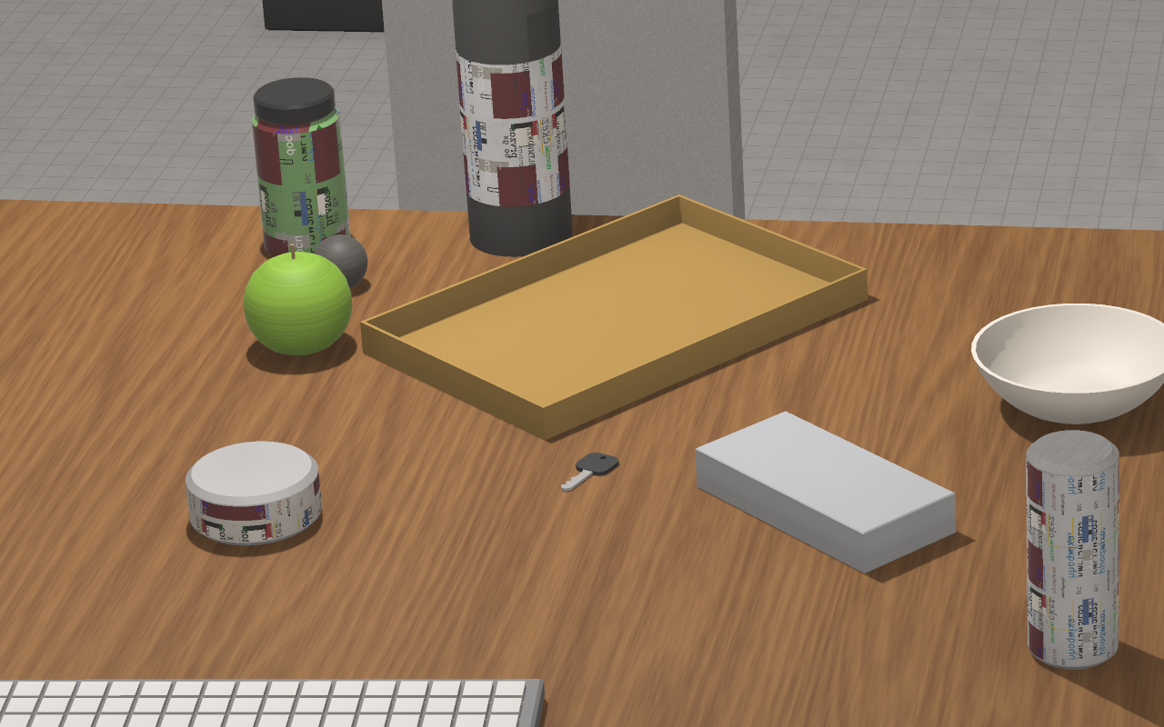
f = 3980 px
Measured in 3D, the distance from the bowl located at (x=1072, y=361) to the key located at (x=591, y=467) is 0.3 m.
The distance between the lens and the box located at (x=826, y=492) is 2.5 m.
The tray located at (x=612, y=314) is at a depth of 2.8 m.
